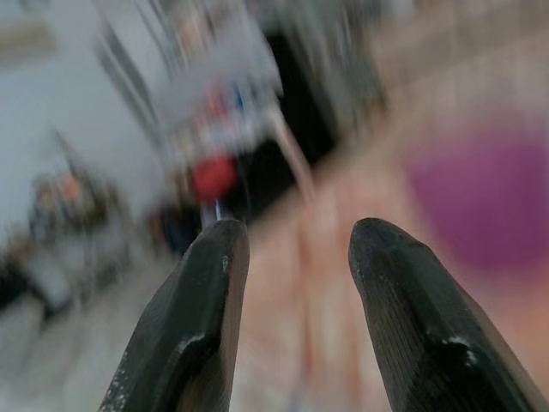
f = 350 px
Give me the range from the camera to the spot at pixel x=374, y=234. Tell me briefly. The camera is 86 millimetres from the spot at pixel x=374, y=234.
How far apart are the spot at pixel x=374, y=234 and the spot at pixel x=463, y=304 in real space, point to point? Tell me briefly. About 28 millimetres.
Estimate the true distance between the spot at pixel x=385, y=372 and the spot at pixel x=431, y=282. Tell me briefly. 24 millimetres
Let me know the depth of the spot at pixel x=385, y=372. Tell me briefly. Its depth is about 75 millimetres.
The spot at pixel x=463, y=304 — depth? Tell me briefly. Its depth is about 62 millimetres.
